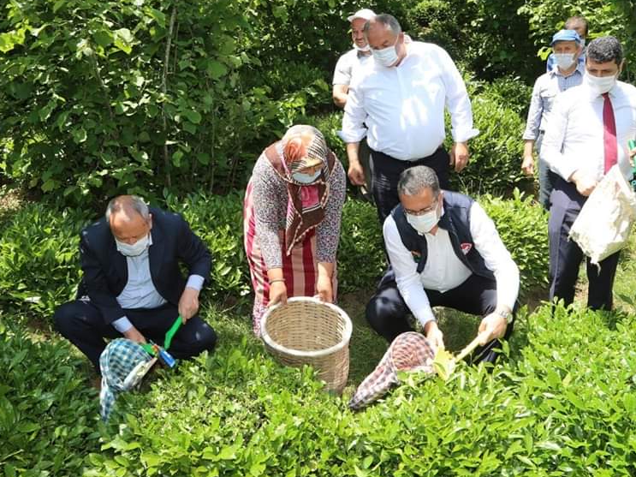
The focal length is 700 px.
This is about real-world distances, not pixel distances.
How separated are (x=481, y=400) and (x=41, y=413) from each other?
186 cm

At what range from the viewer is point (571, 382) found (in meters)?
3.11

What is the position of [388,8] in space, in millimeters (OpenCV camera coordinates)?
(971, -3189, 9601)

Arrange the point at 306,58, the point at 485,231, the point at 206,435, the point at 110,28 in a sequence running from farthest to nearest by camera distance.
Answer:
the point at 306,58 → the point at 110,28 → the point at 485,231 → the point at 206,435

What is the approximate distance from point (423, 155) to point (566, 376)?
1968 millimetres

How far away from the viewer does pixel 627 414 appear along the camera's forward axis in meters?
2.85

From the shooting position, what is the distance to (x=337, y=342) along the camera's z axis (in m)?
4.14

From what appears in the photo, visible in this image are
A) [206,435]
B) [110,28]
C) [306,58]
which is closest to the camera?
[206,435]

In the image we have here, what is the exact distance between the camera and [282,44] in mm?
9878

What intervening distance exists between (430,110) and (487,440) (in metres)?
2.42

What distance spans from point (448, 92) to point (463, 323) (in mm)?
1629

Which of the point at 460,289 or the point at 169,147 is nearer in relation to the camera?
the point at 460,289

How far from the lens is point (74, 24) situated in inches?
189

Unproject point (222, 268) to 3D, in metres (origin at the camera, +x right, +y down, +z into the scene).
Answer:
(-0.69, 0.22, 5.04)

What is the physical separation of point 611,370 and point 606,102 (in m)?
1.83

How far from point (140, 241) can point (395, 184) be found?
1.85m

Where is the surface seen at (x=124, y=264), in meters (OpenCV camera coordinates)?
(-1.08, 0.14, 3.88)

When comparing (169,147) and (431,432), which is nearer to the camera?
(431,432)

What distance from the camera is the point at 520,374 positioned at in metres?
3.34

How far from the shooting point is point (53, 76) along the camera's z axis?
5.08 metres

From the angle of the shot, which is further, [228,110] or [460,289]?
[228,110]

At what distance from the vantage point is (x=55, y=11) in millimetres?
4574

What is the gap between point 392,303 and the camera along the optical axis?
4.19 m
